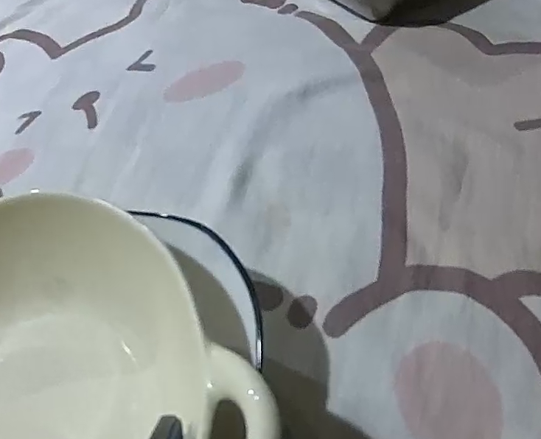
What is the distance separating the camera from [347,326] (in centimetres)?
23.1

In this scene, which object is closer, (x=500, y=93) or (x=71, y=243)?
(x=71, y=243)

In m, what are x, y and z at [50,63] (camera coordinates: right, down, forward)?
(-0.172, -0.131, 0.406)

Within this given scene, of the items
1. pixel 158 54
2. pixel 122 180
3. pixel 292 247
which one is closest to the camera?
pixel 292 247

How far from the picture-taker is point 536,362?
0.666 feet

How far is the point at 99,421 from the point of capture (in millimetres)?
168

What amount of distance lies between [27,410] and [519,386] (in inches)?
7.54

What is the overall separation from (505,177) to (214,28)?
22.6 centimetres

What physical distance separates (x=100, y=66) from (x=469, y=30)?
0.257 metres

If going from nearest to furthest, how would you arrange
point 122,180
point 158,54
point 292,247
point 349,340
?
1. point 349,340
2. point 292,247
3. point 122,180
4. point 158,54

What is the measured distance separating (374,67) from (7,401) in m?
0.266

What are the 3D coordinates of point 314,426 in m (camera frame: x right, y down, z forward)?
(0.018, 0.081, 0.206)

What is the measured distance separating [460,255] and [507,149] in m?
0.072

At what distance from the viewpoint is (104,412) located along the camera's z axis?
0.169 m

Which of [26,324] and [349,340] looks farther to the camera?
[349,340]

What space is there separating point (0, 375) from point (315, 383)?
0.126 m

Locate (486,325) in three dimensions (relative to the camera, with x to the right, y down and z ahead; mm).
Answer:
(92, 42, 217)

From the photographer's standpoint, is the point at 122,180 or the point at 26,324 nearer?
the point at 26,324

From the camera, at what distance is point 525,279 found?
0.738ft

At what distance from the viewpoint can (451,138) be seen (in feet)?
0.916

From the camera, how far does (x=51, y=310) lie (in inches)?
7.59

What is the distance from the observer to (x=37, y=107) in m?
0.374

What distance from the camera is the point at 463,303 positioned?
0.225m
